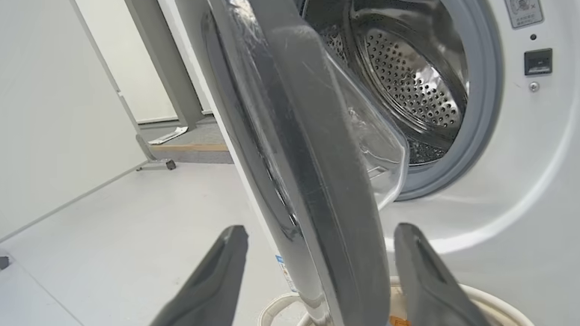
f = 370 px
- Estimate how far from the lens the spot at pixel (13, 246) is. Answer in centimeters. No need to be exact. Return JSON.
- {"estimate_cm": 195}
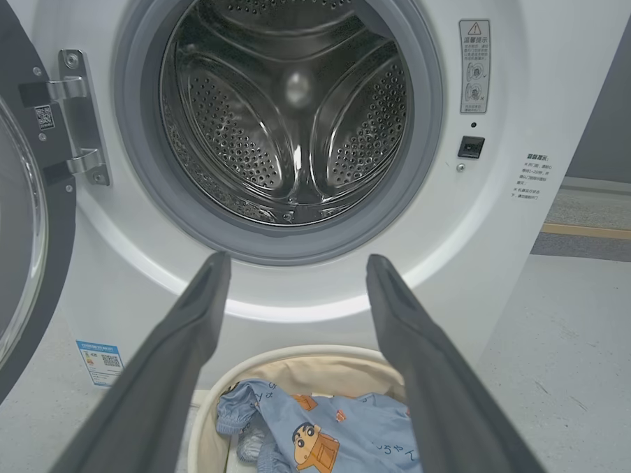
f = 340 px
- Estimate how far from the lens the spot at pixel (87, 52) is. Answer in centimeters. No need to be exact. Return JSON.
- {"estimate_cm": 35}
